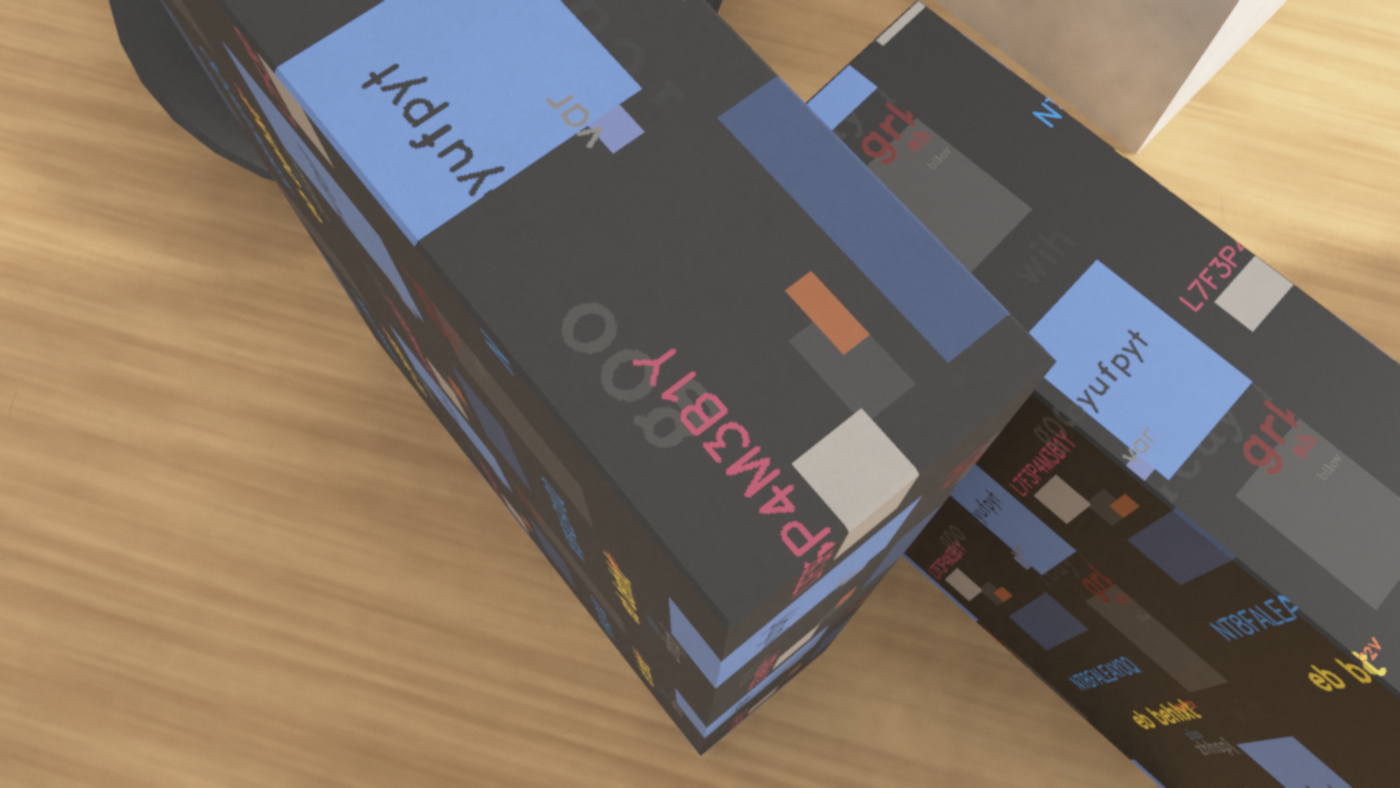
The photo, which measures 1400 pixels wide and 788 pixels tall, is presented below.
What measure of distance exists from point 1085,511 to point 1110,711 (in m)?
0.123

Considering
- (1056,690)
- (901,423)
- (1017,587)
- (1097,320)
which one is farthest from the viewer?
(1056,690)

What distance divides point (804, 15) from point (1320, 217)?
222 mm

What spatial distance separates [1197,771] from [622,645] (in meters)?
0.178

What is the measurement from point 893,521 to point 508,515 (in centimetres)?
26.9

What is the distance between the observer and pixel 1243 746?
321 millimetres

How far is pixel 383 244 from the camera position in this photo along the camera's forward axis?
19.3 cm

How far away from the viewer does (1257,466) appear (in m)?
0.259

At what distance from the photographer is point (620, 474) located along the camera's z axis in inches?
5.82

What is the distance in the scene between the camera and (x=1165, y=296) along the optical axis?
10.73 inches

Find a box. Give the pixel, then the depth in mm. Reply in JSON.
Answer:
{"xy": [636, 306], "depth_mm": 156}

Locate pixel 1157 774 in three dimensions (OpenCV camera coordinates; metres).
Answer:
(0.150, 0.124, 0.391)

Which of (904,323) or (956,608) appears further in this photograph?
(956,608)

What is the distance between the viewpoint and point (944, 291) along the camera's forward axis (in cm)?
15.7

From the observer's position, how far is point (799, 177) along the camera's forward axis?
0.533ft

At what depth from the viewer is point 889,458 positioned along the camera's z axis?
0.149m

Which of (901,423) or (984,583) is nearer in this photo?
(901,423)

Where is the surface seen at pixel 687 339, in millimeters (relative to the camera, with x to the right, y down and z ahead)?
(-2, -7, 154)
